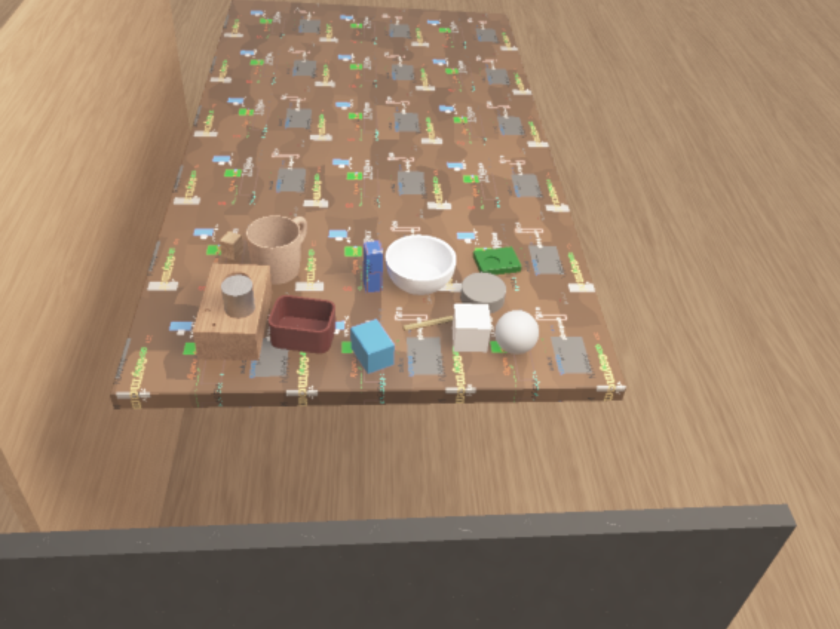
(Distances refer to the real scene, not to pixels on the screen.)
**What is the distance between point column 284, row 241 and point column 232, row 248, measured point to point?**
7 centimetres

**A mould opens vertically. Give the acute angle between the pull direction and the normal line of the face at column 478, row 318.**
0°

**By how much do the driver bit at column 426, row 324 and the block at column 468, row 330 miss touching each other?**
1 centimetre

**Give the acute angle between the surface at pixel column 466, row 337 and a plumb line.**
0°

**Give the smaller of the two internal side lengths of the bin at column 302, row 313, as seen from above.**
5 centimetres

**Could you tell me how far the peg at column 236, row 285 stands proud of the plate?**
4 centimetres

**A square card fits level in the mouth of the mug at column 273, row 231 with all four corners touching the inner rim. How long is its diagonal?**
7 centimetres

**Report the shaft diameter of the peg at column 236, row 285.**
4 centimetres

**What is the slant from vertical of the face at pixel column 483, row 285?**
90°

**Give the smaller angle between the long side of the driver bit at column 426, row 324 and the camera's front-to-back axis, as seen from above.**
68°

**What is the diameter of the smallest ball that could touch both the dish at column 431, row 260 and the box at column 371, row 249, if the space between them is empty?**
1 centimetre

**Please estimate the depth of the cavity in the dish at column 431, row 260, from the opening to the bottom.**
4 centimetres

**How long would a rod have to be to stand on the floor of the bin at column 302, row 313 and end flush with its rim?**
4 centimetres

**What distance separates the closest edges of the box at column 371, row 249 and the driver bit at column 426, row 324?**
8 centimetres

